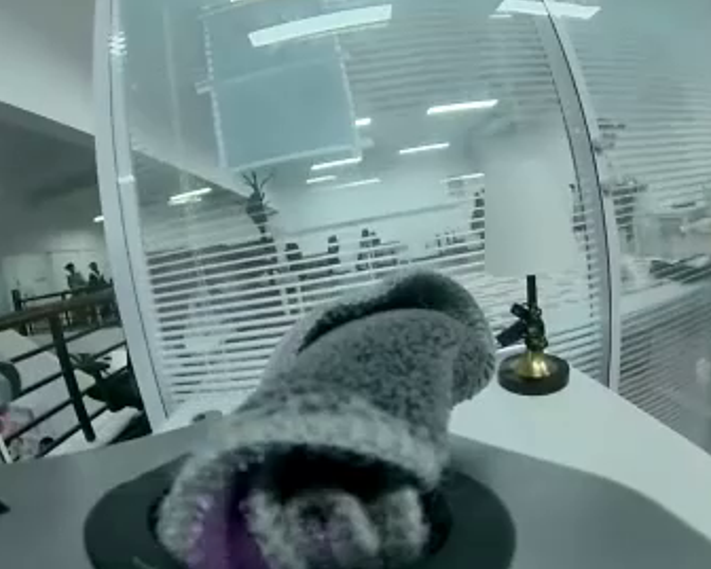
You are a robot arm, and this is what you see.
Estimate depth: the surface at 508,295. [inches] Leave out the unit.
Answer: 26.6
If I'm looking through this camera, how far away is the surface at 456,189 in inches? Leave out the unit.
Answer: 25.1
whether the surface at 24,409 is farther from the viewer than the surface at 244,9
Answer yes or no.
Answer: yes
